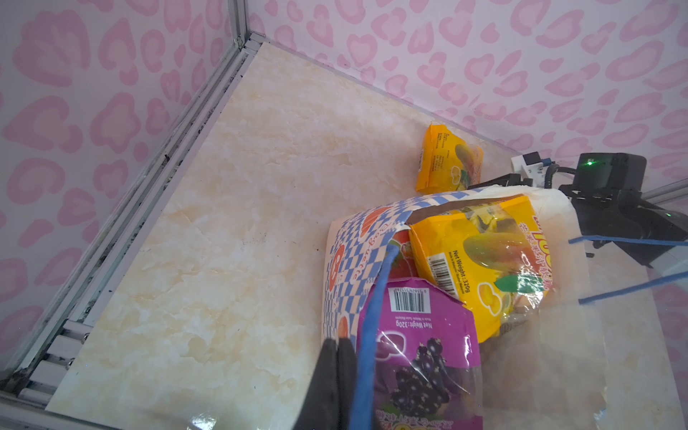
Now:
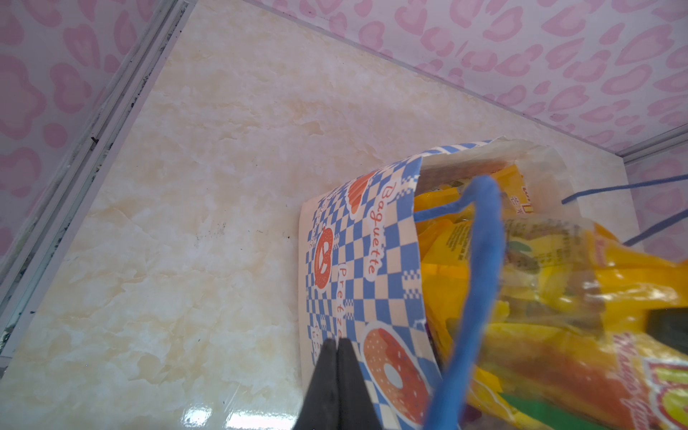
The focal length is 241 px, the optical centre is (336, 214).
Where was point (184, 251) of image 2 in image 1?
[232, 252]
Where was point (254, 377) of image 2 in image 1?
[281, 368]
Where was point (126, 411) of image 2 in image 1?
[176, 383]
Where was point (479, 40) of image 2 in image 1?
[490, 94]
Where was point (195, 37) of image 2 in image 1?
[253, 81]
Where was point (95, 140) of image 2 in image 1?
[167, 157]
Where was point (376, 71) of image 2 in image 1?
[399, 114]
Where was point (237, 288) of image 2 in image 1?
[272, 289]
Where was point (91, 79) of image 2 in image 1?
[171, 109]
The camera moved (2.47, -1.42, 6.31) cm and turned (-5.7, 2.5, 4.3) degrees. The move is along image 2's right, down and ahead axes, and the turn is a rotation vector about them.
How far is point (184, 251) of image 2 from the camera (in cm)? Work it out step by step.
In image 1: (232, 252)
Lens distortion: small
Without the rotation = (232, 252) rotated by (5.7, -2.5, -4.3) degrees = (223, 236)
Shift in x = 223 - 184 = 39 px
Pixels from centre = 223 - 336 = -113 px
Depth = (focal length * move right - pixels from centre * move ahead) / shift = (241 * 2.47 - (-113) * 6.31) / 39 = (595.27 - (-713.03)) / 39 = 1308.3 / 39 = 33.5 cm
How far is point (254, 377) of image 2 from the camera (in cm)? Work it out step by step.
In image 1: (281, 368)
Lens distortion: small, but non-square pixels can throw off triangulation
Depth by eye ~ 31.7 cm
